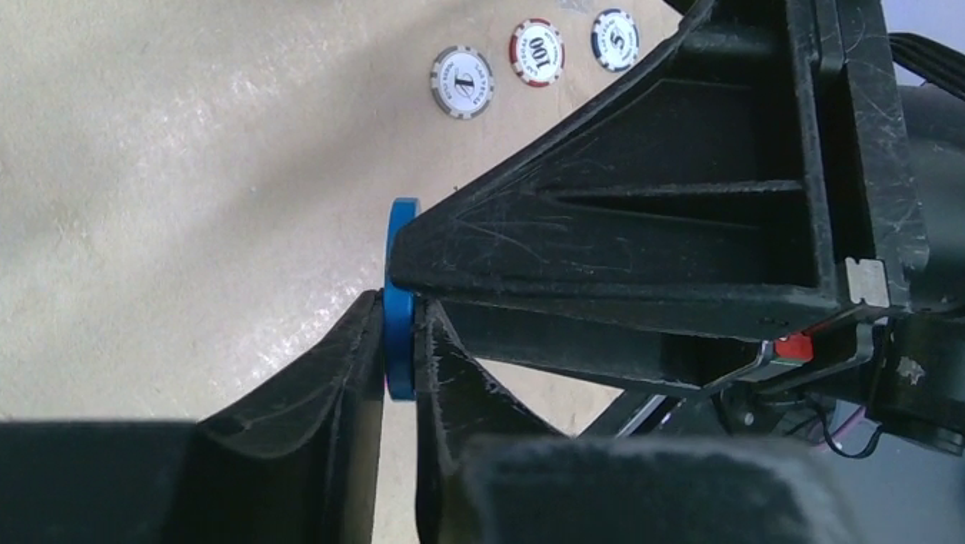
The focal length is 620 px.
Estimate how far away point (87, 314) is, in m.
0.25
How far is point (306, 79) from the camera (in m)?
0.30
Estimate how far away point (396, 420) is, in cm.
13.0
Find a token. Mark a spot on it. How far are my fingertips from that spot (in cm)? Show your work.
Where the fingertips would meet: pixel (400, 307), depth ≈ 14.8 cm
Token: pixel (536, 43), depth ≈ 36.3 cm
Forward = object depth − fingertip depth = 36.3 − 14.8 = 21.5 cm
Right of the fingertips ≈ 6.9 cm
Down from the fingertips ≈ -12.0 cm
Straight-line distance = √(forward² + right² + down²) = √(21.5² + 6.9² + (-12.0)²) = 25.6 cm
